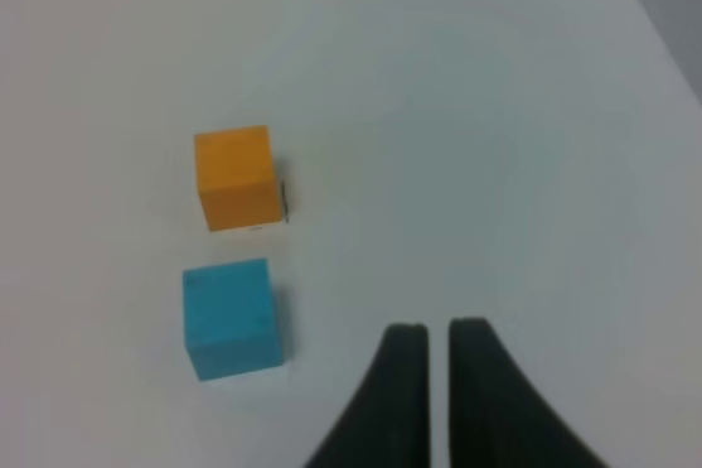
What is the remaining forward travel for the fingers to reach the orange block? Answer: approximately 10.9 inches
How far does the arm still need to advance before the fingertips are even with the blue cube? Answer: approximately 8.1 inches
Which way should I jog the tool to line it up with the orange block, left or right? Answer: left
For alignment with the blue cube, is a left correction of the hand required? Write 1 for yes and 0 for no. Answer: 1
